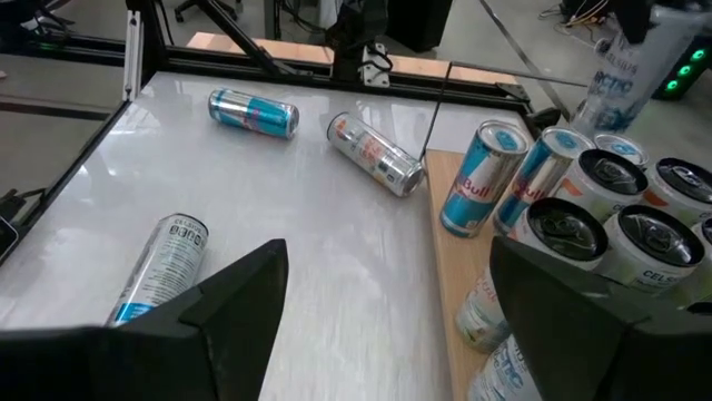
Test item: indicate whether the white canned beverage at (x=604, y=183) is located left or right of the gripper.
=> right
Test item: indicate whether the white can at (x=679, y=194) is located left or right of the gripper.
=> right
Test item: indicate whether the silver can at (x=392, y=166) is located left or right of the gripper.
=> right
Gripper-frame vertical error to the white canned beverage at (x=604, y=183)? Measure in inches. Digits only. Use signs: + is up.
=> -1.3
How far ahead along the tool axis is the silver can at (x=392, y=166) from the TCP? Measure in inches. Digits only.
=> 15.2
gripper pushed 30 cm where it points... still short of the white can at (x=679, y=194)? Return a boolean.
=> False
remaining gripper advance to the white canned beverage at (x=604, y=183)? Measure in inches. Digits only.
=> 6.8
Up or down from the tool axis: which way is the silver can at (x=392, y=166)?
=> down
